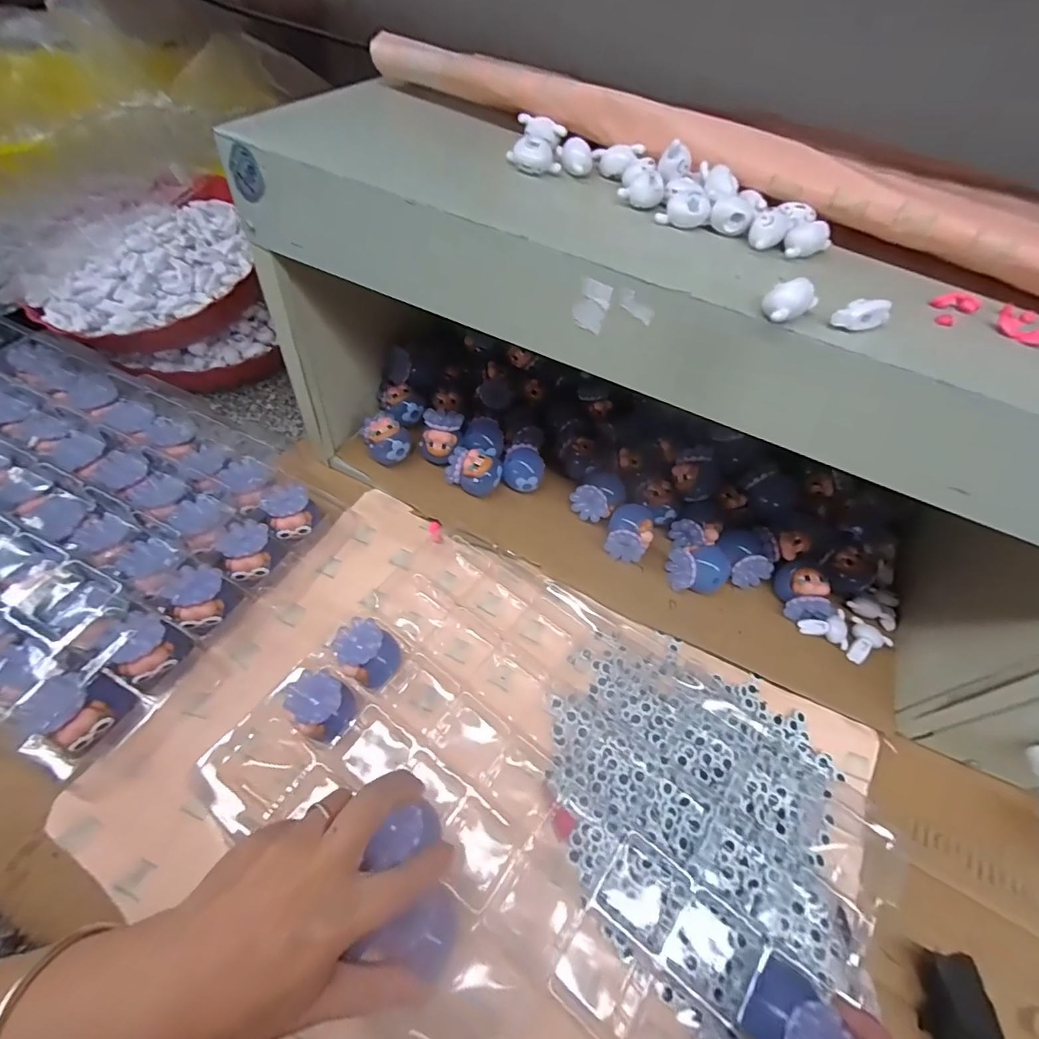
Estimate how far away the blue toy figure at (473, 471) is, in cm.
48.2
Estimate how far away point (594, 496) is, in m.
0.465
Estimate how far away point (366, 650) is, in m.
0.346
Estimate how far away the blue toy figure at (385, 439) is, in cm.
49.2
